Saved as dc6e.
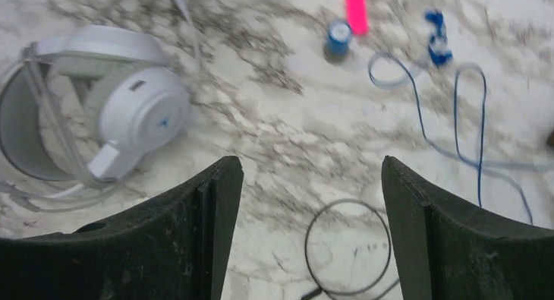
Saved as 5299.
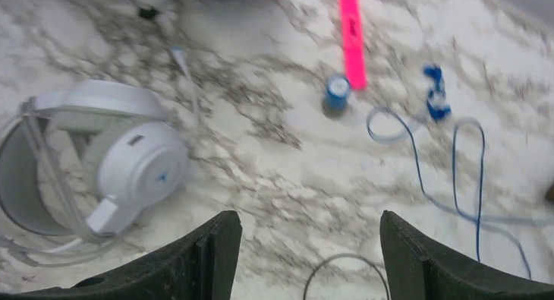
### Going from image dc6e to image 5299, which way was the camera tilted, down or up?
Up.

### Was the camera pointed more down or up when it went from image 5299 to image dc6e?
Down.

